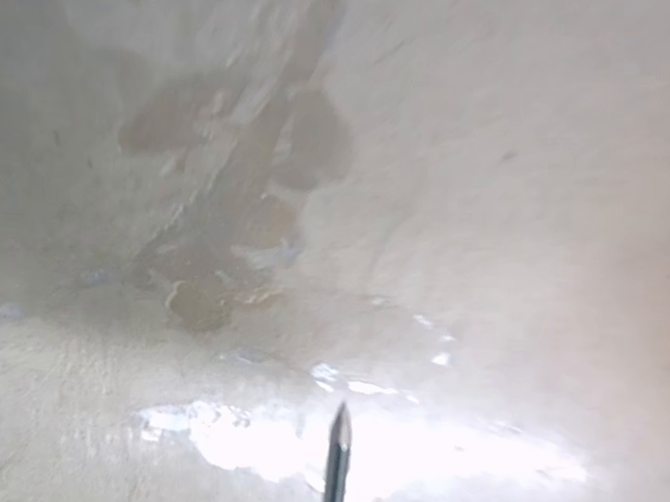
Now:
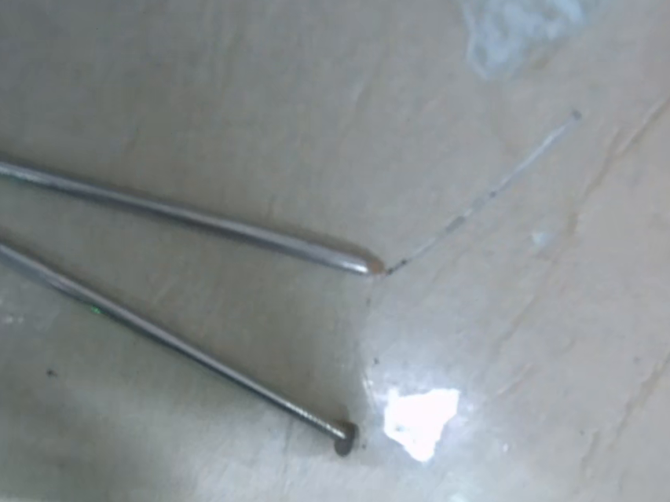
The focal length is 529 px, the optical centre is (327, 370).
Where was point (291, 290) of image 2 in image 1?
out of view
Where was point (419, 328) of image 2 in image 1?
out of view
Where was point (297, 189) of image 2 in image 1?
out of view
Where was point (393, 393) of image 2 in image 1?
out of view
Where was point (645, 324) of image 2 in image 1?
out of view
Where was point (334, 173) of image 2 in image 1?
out of view
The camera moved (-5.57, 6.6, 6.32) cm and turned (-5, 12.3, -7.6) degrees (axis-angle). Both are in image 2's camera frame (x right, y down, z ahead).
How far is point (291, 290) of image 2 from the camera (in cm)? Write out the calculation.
In image 1: out of view, so can't triangulate
Estimated depth ≈ 9.4 cm
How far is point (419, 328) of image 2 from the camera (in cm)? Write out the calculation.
In image 1: out of view, so can't triangulate
Estimated depth ≈ 10.2 cm
